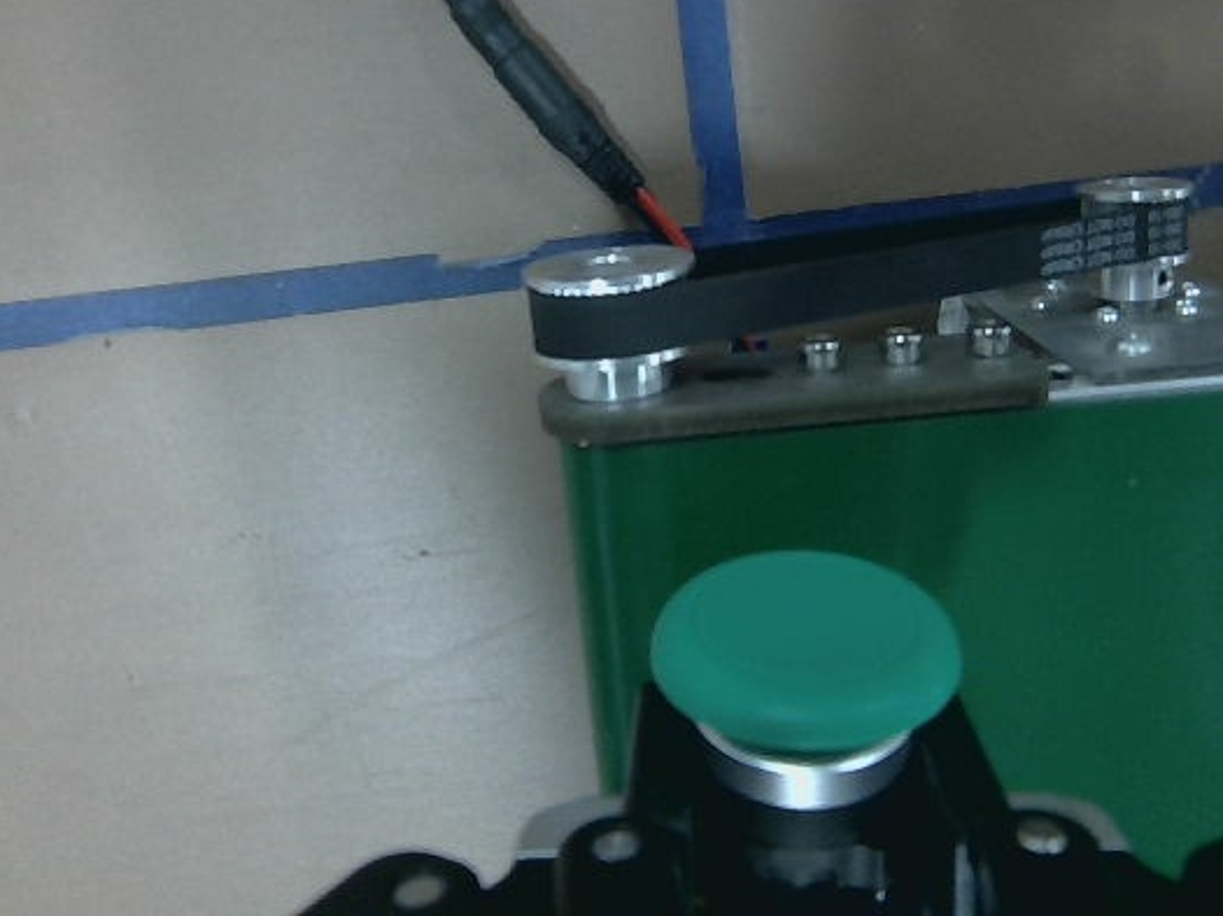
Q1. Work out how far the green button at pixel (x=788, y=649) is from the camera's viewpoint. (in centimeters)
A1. 14.2 centimeters

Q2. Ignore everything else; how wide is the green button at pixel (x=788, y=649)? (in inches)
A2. 1.6 inches

